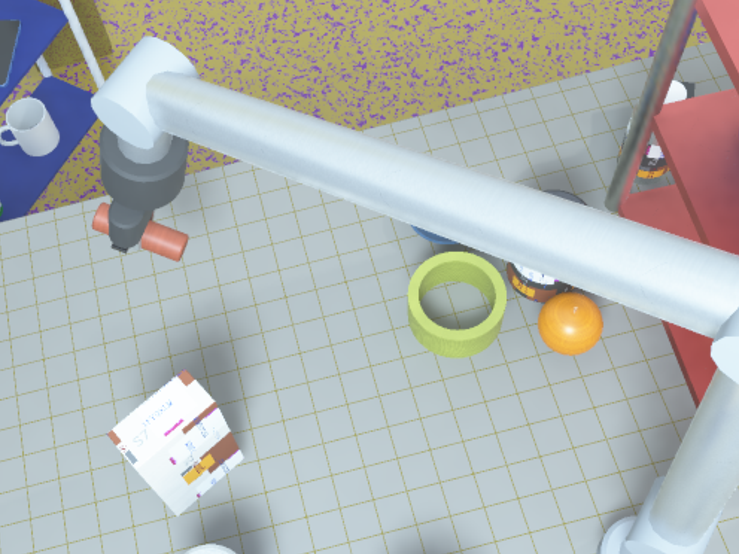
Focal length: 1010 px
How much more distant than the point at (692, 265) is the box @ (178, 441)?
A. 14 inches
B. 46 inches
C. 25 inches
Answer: A
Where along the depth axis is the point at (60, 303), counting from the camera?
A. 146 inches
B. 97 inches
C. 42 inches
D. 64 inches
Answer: C
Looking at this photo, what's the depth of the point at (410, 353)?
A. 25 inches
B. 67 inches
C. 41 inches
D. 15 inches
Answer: C
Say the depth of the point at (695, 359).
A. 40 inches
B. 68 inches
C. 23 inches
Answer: A
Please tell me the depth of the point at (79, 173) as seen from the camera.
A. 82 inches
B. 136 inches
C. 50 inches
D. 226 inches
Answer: A
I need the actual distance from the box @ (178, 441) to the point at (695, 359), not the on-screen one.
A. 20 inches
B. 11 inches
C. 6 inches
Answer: A
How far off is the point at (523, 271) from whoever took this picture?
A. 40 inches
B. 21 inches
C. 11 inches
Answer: A
